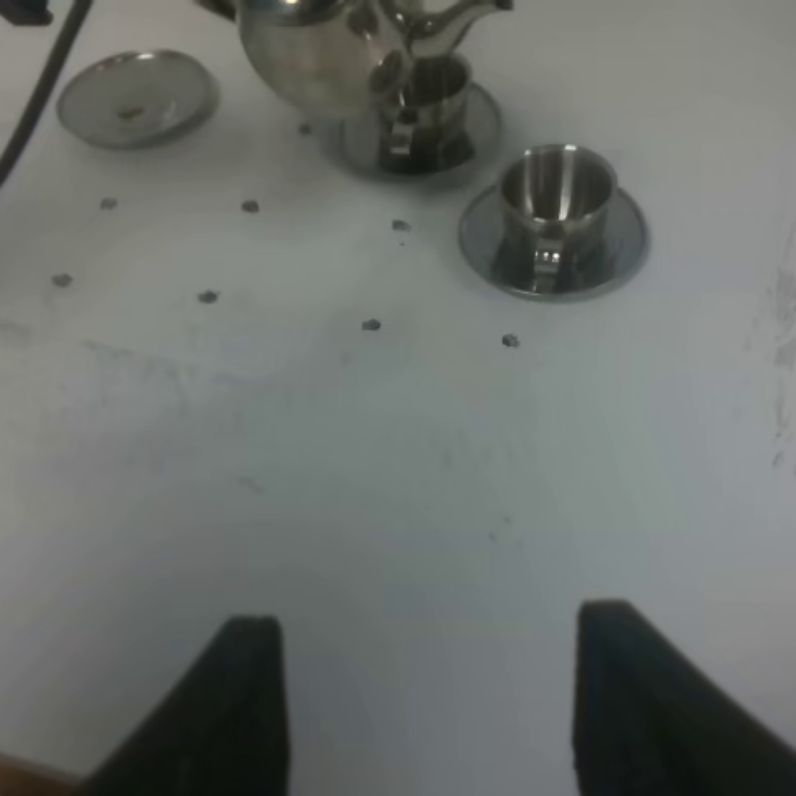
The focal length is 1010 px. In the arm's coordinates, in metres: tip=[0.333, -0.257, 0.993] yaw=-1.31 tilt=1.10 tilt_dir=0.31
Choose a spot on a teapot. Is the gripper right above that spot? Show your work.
Teapot: pixel (309, 57)
Going straight down, the gripper lands: below the image
Offset right in the image: about -0.040 m
Offset up in the image: about 0.351 m
Image right, in the arm's axes = (cos(yaw), sin(yaw)) = (cos(-1.31), sin(-1.31)) = (0.258, -0.966)
Image up, in the arm's axes = (-sin(yaw), cos(yaw)) = (0.966, 0.258)
Move = offset right * image right + offset up * image up = -0.040 * (0.258, -0.966) + 0.351 * (0.966, 0.258) = (0.329, 0.129) m
Target = tip + move = (0.333, -0.257) + (0.329, 0.129) = (0.662, -0.128) m
Length of the move = sqrt(0.329^2 + 0.129^2) = 0.353 m
Lined up (within 0.02 m)? 0.353 >= 0.02, so no
